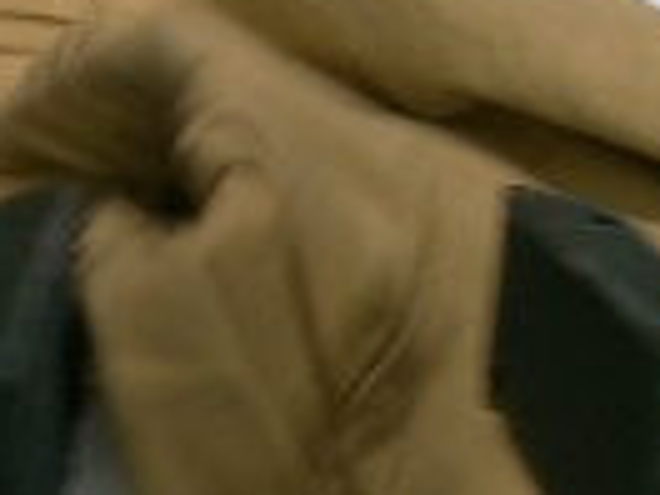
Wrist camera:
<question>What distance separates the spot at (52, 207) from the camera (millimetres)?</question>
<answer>about 101 millimetres</answer>
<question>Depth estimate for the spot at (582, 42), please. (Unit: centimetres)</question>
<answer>about 19.1 centimetres</answer>
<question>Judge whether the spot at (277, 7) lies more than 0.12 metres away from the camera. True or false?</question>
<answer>true</answer>
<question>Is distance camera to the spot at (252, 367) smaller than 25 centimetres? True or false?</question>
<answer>true</answer>
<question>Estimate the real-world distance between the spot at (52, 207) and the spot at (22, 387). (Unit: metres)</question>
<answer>about 0.031 metres</answer>
